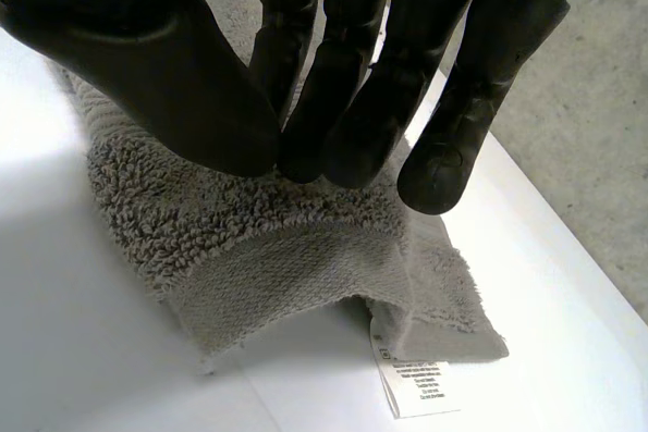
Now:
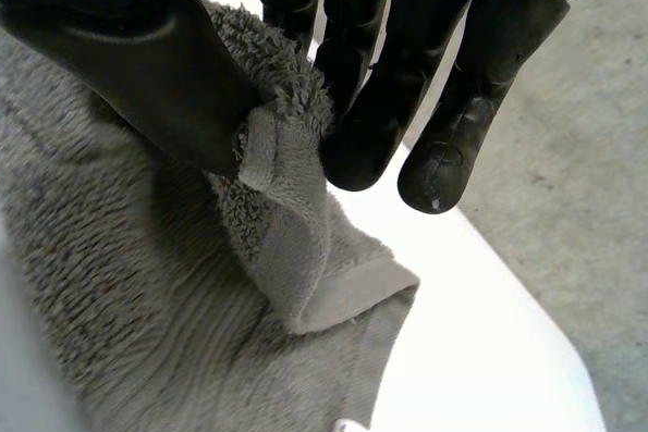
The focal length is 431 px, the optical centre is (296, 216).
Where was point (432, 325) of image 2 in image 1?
[519, 338]
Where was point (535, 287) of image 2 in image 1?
[636, 298]
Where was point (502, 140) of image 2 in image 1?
[608, 128]
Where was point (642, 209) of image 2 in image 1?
out of view
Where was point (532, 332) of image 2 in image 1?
[632, 350]
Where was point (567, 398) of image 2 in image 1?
out of view
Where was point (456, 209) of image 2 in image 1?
[545, 204]
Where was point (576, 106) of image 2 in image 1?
out of view
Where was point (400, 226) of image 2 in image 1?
[484, 222]
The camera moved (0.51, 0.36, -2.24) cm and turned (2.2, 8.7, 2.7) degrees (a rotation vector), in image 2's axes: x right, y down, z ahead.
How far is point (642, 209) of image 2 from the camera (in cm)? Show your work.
In image 1: out of view, so can't triangulate
Depth by eye ≈ 53.3 cm
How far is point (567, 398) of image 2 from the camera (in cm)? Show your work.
In image 1: out of view, so can't triangulate
Depth by eye ≈ 43.4 cm
